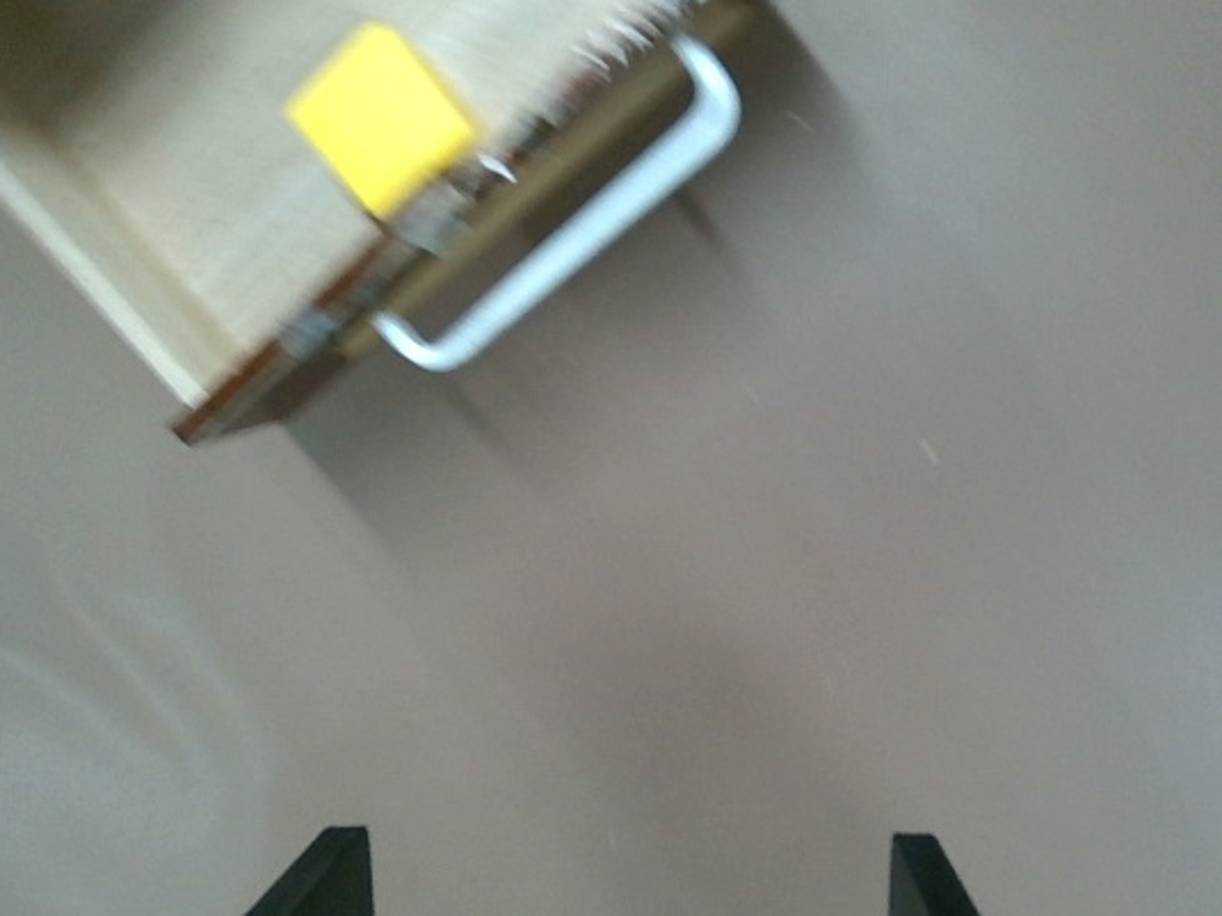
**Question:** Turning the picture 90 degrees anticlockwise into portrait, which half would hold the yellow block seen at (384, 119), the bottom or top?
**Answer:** Bottom.

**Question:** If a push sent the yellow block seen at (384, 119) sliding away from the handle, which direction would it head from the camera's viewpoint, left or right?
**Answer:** Left.

